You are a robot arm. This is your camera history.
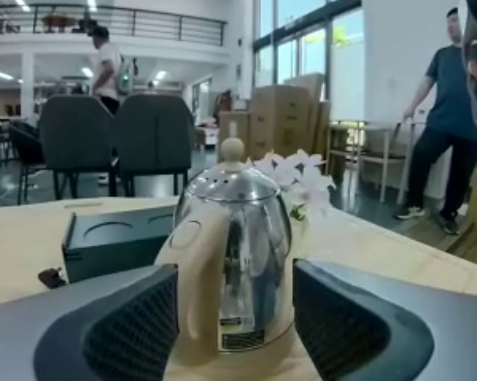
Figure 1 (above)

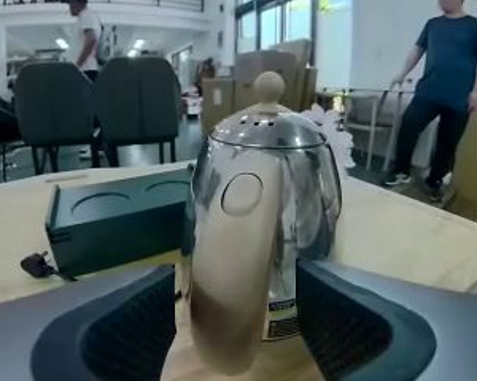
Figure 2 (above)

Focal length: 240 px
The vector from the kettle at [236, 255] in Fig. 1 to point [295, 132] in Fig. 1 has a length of two hundred forty-four centimetres.
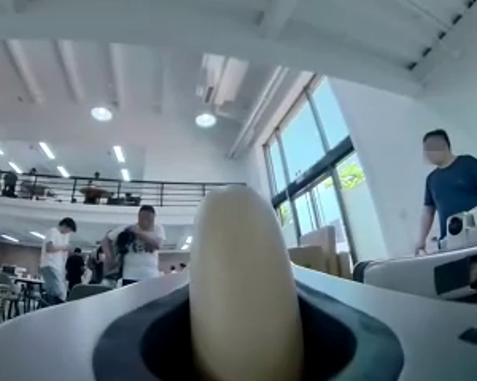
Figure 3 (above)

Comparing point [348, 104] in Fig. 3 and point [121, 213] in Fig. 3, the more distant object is point [121, 213] in Fig. 3.
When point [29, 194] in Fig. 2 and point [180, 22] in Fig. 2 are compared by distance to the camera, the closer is point [29, 194] in Fig. 2.
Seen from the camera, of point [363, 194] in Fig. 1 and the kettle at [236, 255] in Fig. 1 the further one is point [363, 194] in Fig. 1.
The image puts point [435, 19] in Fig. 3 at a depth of one hundred fifty-two centimetres.
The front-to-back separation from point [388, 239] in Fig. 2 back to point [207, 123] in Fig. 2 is two hundred fifty-five centimetres.
